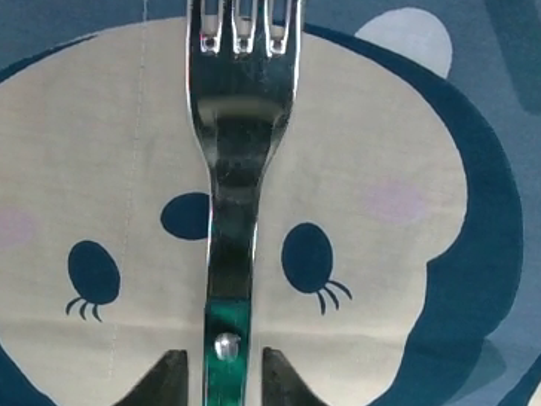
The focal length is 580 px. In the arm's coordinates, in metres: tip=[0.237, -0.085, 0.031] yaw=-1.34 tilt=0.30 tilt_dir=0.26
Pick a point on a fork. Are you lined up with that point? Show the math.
Fork: pixel (243, 58)
Where the gripper would land: (222, 352)
Offset right in the image ≈ 0.005 m
Offset up in the image ≈ 0.072 m
Image right, in the arm's axes = (cos(yaw), sin(yaw)) = (cos(-1.34), sin(-1.34)) = (0.229, -0.973)
Image up, in the arm's axes = (-sin(yaw), cos(yaw)) = (0.973, 0.229)
Move = offset right × image right + offset up × image up = 0.005 × (0.229, -0.973) + 0.072 × (0.973, 0.229) = (0.071, 0.012) m
Goal = tip + move = (0.237, -0.085) + (0.071, 0.012) = (0.308, -0.073) m
Distance to move = √(0.071² + 0.012²) = 0.072 m
Lined up (within 0.02 m)? 0.072 ≥ 0.02, so no
